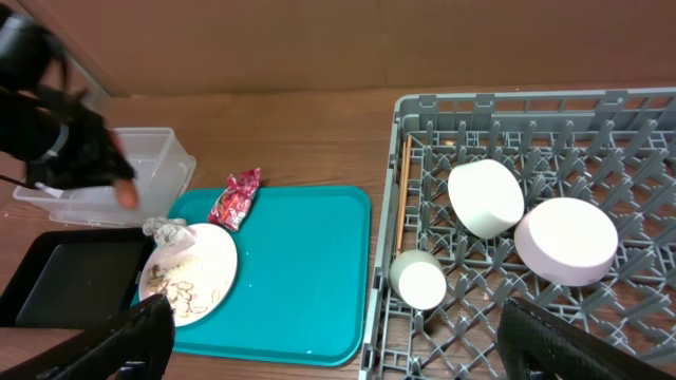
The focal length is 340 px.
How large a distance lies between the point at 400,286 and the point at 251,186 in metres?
0.366

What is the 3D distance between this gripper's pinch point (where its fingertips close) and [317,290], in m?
0.479

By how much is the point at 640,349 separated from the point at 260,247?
56.1cm

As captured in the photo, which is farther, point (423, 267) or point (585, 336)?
point (423, 267)

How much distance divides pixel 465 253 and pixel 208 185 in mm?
529

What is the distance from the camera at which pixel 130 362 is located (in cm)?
7.8

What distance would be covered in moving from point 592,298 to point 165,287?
65.0 centimetres

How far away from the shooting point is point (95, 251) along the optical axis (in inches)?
27.34

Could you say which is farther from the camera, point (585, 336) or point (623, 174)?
point (623, 174)

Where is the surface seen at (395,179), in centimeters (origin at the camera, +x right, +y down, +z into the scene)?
(9.9, -1.4, 56.0)

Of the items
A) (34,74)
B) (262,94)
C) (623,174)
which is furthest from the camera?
(262,94)

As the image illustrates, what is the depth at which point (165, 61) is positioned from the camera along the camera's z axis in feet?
2.835

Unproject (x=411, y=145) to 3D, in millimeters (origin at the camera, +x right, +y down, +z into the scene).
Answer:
(147, -83, 658)

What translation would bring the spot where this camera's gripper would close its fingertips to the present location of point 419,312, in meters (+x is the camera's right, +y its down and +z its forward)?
(0.111, 0.128, 0.351)

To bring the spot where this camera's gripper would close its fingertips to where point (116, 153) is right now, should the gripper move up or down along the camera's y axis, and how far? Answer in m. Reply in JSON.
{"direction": "up", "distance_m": 0.081}

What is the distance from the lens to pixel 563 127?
581 millimetres

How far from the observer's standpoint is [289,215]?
2.117 ft

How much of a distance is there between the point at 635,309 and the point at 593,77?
1.468 feet

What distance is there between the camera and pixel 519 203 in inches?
18.78

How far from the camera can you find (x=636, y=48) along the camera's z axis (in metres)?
0.594

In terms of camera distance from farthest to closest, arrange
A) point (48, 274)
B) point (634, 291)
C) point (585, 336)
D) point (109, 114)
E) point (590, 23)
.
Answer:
1. point (109, 114)
2. point (48, 274)
3. point (590, 23)
4. point (634, 291)
5. point (585, 336)

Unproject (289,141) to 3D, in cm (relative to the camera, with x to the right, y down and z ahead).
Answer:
(-9.9, -10.2, 75.7)

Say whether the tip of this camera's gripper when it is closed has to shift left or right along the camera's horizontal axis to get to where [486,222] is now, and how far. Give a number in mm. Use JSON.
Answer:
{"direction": "right", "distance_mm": 206}

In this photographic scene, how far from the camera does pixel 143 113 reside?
0.942 metres

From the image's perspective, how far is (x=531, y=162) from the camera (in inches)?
20.98

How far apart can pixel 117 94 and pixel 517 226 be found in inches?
43.81

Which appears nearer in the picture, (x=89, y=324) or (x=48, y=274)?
(x=89, y=324)
